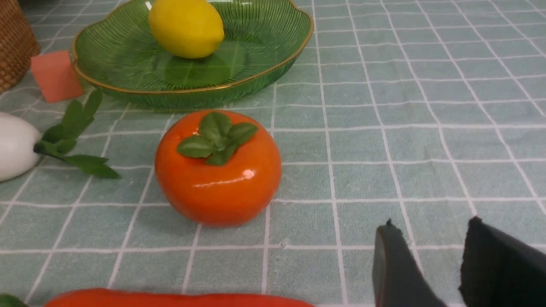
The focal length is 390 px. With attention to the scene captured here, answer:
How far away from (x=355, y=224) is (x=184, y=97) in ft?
0.613

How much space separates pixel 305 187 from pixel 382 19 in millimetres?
313

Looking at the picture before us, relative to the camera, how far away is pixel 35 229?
0.934 feet

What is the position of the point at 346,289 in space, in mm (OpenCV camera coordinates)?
(40, 79, 237)

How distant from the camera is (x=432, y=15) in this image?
0.505 metres

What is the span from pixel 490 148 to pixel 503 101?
0.073m

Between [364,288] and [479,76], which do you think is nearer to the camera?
[364,288]

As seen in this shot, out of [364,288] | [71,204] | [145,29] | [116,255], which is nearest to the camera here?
[364,288]

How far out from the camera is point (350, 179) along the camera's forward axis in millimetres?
302

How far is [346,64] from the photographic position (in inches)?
16.86

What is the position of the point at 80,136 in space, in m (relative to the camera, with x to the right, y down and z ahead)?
(-0.185, -0.022, 0.360)

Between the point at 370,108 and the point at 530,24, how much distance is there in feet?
0.897

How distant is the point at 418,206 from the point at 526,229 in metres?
0.070

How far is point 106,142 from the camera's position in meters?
0.352

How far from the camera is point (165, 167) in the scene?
0.815ft

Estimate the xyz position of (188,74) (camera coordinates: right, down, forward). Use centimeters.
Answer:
(-10.3, -9.5, 42.8)

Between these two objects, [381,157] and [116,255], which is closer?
[116,255]

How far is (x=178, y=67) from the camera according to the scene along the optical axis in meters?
0.442

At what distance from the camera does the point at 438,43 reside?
1.479 feet

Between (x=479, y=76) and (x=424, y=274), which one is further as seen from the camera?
(x=479, y=76)

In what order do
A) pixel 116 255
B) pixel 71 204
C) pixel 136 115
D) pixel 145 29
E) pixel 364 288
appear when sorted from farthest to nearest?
pixel 145 29 → pixel 136 115 → pixel 71 204 → pixel 116 255 → pixel 364 288

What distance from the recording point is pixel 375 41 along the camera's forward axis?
46.4cm

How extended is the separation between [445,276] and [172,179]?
0.179 metres
